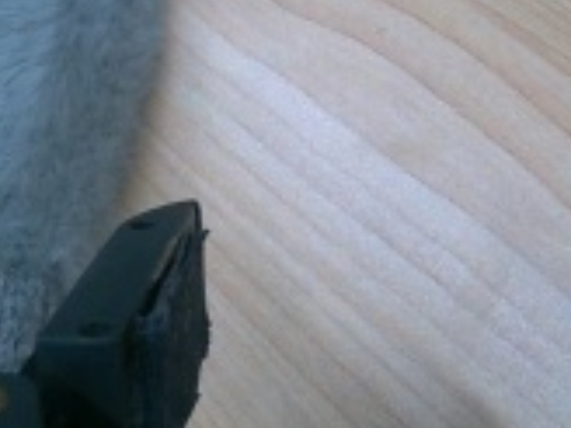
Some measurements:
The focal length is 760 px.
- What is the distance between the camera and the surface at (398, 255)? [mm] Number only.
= 142
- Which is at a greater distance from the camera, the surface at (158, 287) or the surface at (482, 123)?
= surface at (482, 123)
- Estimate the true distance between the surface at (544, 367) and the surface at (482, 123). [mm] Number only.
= 52
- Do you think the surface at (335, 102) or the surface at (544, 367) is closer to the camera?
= surface at (544, 367)
